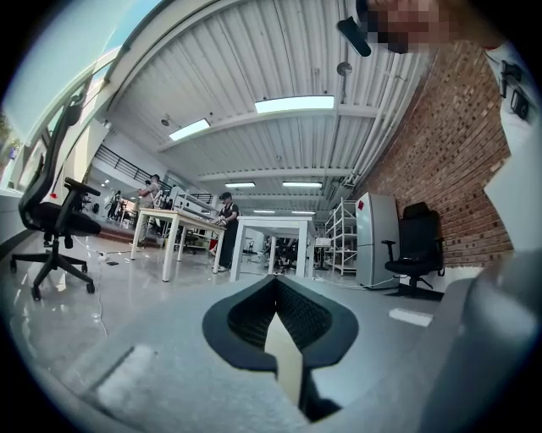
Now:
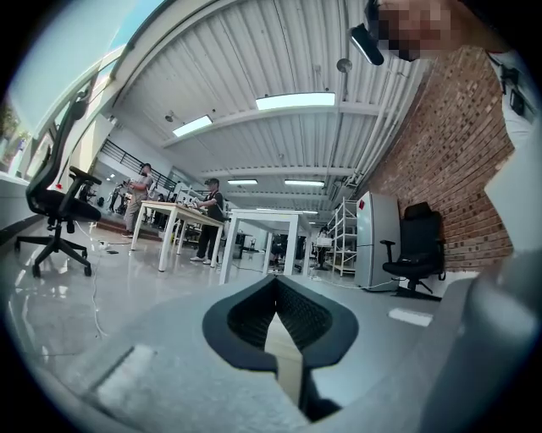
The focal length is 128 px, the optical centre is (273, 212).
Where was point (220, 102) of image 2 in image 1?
[218, 105]
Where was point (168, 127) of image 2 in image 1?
[164, 131]
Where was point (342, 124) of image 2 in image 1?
[340, 126]
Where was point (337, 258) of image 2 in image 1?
[336, 257]
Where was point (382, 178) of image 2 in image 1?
[379, 179]
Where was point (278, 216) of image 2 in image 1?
[283, 222]
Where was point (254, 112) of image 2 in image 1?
[252, 116]
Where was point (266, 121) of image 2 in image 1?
[264, 124]
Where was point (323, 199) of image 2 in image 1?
[320, 199]
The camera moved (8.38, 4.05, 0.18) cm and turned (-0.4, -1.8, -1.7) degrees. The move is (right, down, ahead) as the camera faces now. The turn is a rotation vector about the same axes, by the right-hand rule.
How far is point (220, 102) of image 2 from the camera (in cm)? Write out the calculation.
In image 1: (218, 105)
Lens distortion: too large to triangulate
Depth ≈ 186.8 cm
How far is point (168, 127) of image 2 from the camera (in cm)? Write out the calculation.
In image 1: (164, 131)
Lens distortion: too large to triangulate
Depth ≈ 236.0 cm
